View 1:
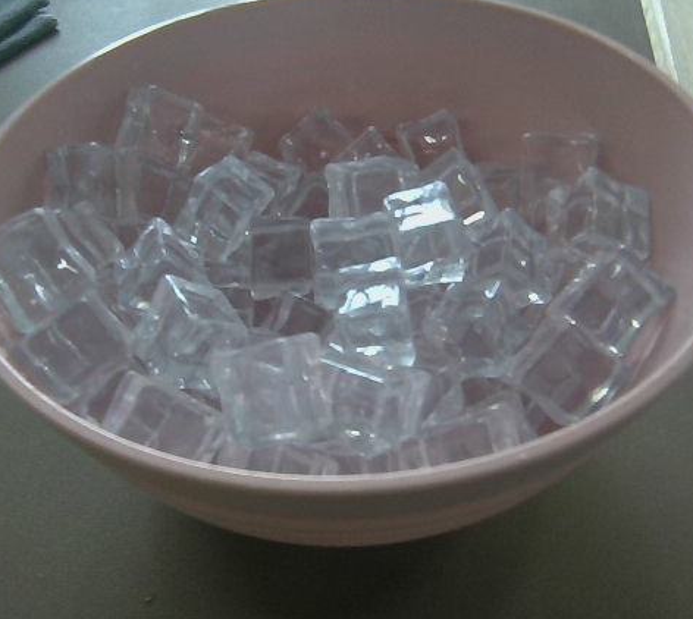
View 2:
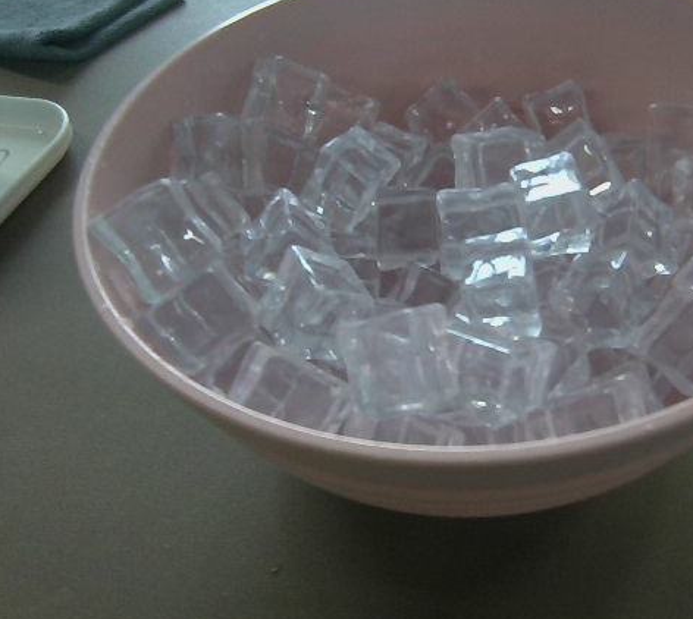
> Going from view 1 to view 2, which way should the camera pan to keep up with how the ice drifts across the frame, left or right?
right
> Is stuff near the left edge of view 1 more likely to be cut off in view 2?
no
